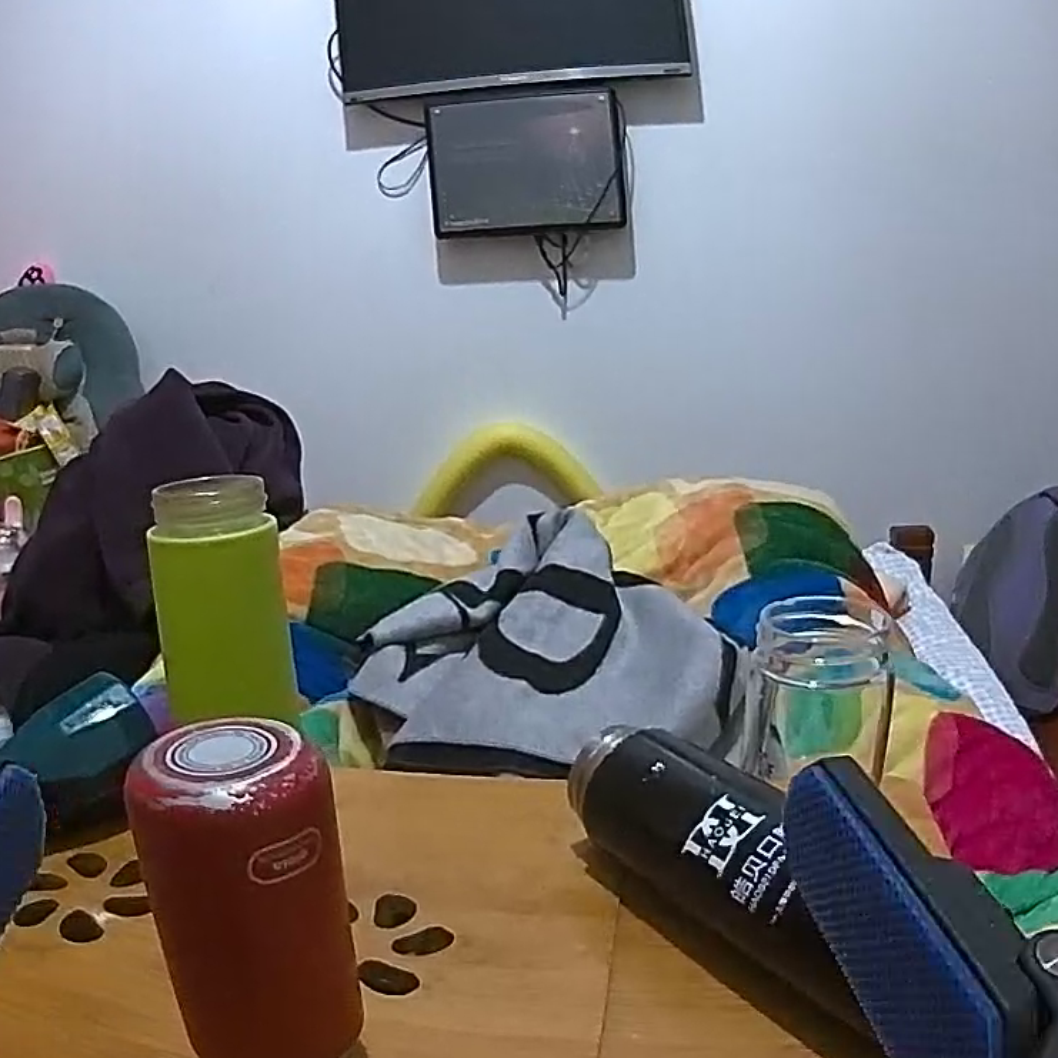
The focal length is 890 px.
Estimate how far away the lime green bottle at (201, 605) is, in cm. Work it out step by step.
True size ≈ 5.9 cm
Opposite edges: (156, 611), (281, 595)
Size in the image = sqrt((281 - 156)^2 + (611 - 595)^2) = 126 px
Depth = focal length * true size / size in the image = 890 * 5.9 / 126 = 41.7 cm
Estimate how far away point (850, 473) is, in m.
1.76
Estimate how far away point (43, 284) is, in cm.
201.9
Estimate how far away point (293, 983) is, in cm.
23.5
